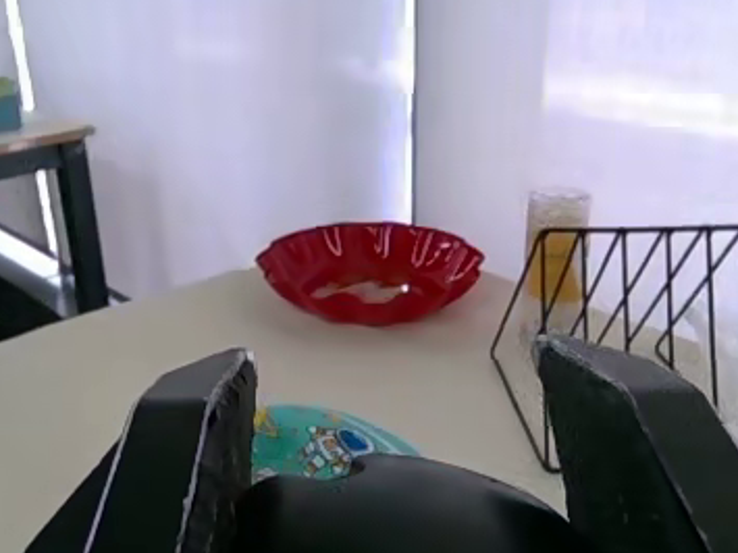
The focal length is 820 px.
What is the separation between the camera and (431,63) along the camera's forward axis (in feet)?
3.602

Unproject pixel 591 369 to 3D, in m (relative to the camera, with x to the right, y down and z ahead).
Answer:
(0.023, 0.010, 0.084)

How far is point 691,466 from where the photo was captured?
0.222 ft

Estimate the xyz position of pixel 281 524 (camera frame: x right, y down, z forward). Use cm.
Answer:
(-0.8, 2.4, 7.7)

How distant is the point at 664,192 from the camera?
89.2 centimetres

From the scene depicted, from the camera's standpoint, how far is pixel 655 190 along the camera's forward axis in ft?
2.953

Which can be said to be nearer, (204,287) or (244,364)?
(244,364)

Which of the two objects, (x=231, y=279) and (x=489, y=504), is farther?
(x=231, y=279)

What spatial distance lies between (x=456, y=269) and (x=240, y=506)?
85.0 cm

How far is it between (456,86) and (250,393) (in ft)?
3.363

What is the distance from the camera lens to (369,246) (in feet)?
3.278

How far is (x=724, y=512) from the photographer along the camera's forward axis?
0.209 ft

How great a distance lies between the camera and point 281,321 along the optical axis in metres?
0.849

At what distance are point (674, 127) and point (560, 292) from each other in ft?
0.809

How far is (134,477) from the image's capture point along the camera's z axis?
67 millimetres

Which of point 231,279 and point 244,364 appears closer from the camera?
point 244,364

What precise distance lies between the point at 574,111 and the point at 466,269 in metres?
0.233

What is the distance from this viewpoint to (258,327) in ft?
2.755

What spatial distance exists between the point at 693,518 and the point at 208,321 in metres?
0.816

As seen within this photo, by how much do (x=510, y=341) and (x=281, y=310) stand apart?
247mm

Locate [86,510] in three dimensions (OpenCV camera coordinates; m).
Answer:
(-0.023, 0.019, 0.064)
